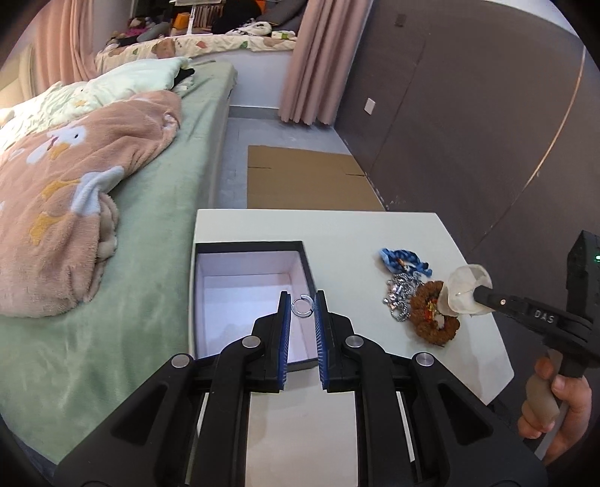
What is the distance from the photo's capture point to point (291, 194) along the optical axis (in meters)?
1.08

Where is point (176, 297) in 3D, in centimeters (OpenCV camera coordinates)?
(-13.9, 6.4, 22.6)

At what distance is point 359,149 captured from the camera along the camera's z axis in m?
1.38

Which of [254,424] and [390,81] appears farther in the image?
[390,81]

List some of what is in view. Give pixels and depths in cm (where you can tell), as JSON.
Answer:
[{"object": "brown bead bracelet", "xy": [435, 318]}, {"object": "open black box", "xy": [248, 279], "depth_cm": 25.1}, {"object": "peach blanket", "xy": [68, 195]}, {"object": "blue braided bracelet", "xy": [403, 259]}, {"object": "dark wall", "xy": [469, 112], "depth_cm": 58.0}, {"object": "small silver ring", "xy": [302, 306]}]

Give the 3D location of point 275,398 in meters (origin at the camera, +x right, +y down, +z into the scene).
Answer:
(-0.023, 0.148, 0.178)

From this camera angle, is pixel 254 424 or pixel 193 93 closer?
pixel 254 424

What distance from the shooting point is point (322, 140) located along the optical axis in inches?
60.04

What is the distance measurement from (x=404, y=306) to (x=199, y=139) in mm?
513

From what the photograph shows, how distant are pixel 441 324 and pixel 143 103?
0.69m

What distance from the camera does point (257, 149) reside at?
127.9cm

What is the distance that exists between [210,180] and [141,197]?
0.677 ft

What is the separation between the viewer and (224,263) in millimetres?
227

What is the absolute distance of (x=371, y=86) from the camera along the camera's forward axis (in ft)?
3.80

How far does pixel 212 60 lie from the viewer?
44.42 inches

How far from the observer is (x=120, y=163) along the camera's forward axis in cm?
27.8

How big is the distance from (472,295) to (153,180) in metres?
0.49

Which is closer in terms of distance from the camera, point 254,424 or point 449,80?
point 254,424
